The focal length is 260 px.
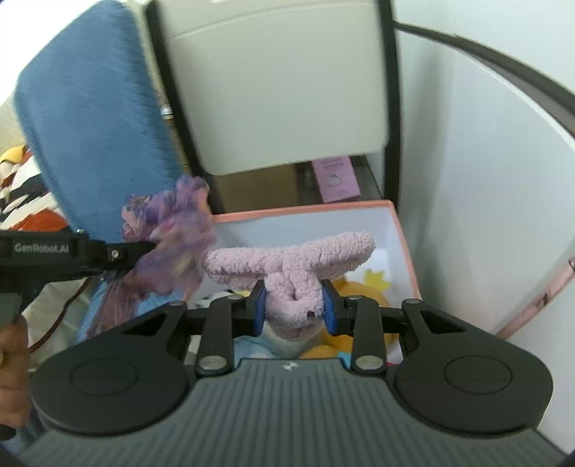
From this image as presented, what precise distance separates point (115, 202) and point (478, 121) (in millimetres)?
567

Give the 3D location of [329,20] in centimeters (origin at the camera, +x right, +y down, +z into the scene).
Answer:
(4.8, -25.0, 26.1)

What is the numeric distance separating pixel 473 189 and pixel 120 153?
0.51 metres

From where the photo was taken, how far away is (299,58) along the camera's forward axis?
29.8cm

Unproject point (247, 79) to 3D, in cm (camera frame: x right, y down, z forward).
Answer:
(-5.8, -18.8, 31.7)

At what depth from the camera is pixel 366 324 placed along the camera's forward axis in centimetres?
7.5

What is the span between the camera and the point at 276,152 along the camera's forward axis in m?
0.38

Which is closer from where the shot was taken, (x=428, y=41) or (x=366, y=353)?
(x=366, y=353)

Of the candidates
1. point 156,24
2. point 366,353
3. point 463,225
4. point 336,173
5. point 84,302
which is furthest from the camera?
point 336,173

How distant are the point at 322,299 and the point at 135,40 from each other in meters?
0.36

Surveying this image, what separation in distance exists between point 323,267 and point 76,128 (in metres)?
0.43

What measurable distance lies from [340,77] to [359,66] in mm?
30

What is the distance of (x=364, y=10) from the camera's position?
0.25m

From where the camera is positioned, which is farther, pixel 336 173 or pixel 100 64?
pixel 336 173

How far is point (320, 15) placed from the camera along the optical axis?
0.847 ft

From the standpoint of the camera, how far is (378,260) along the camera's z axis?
16.81 inches

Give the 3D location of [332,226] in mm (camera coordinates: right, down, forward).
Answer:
(67, 9, 419)

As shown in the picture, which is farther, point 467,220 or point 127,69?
point 467,220

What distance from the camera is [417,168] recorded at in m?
0.58

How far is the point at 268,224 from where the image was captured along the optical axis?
0.43 meters

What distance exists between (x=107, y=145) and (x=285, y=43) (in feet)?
0.96

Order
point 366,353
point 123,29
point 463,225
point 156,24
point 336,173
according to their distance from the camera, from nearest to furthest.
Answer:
point 366,353
point 123,29
point 156,24
point 463,225
point 336,173

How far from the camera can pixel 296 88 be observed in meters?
0.32
